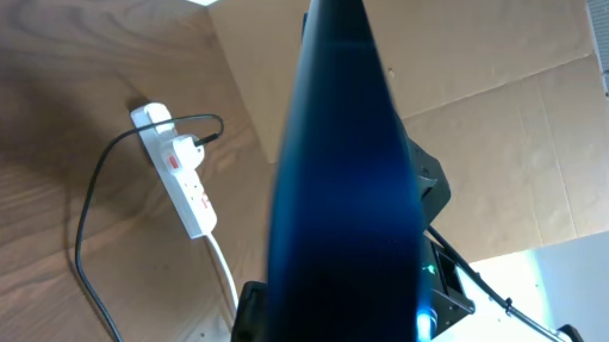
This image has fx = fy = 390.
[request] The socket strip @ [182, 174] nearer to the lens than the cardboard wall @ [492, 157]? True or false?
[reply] true
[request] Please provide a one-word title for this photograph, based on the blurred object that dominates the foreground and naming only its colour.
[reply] Blue
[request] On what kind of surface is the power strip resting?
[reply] It is resting on a brown surface with a wood-grain appearance.
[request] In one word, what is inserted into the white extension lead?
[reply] Plug
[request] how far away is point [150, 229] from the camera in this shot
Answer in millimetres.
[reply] 514 mm
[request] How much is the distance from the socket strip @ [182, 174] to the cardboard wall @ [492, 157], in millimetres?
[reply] 678 mm
